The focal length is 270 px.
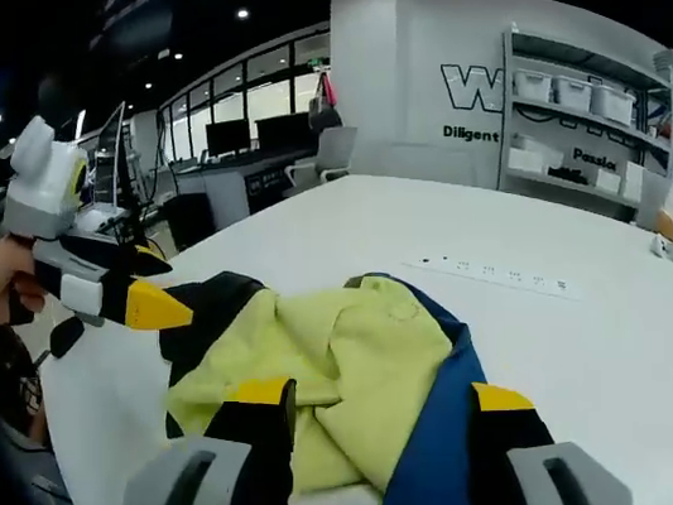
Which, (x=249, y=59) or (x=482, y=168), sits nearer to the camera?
(x=482, y=168)

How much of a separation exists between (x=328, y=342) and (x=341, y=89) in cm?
264.2

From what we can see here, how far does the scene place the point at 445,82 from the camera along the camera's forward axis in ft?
6.53

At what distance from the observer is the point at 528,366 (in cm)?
19.7

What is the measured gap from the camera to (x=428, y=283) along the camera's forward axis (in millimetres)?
349

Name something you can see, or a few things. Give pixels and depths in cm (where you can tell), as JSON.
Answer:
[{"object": "power strip", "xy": [486, 273], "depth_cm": 35.6}, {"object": "garment", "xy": [347, 351], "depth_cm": 22.3}, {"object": "table", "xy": [613, 326]}]

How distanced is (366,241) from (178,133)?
613.6 centimetres

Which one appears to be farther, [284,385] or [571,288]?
[571,288]

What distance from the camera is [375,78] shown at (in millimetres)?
2091

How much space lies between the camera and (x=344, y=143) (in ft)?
6.69

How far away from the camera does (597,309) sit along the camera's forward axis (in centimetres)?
23.4

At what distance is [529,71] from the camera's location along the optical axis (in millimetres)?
1187

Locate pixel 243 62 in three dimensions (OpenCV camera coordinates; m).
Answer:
(-1.660, -3.093, 3.367)

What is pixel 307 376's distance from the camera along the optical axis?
224 millimetres

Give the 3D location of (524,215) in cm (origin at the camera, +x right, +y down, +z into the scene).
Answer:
(49.1, -10.5, 57.2)

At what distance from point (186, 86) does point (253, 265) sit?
5.83 m

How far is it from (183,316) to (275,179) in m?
2.22

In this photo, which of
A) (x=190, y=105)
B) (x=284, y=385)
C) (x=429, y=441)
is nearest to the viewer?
(x=284, y=385)
